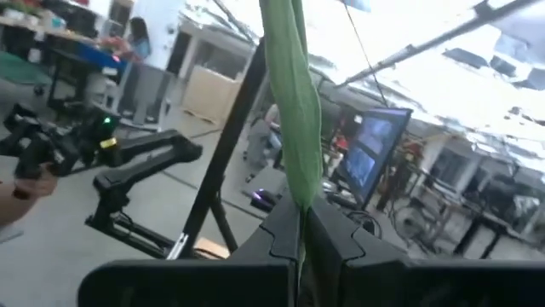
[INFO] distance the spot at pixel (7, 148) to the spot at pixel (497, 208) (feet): 17.3
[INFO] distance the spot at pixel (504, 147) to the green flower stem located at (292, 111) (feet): 17.2
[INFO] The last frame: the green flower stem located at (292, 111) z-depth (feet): 0.3
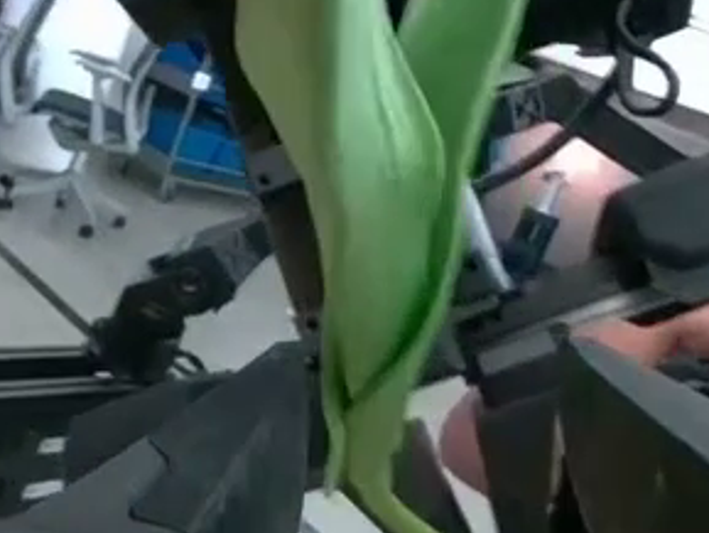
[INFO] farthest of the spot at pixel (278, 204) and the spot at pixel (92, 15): spot at pixel (92, 15)
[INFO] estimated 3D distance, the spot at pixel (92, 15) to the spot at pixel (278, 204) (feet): 12.2
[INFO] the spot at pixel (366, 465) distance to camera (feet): 0.4
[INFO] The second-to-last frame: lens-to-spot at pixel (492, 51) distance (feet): 10.5
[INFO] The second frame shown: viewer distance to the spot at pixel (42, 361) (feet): 2.2
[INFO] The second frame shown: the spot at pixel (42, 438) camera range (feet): 2.1
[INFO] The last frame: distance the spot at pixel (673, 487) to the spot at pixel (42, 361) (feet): 2.2
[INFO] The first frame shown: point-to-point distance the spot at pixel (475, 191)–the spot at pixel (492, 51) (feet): 7.0
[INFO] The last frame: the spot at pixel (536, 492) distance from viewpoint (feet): 0.6
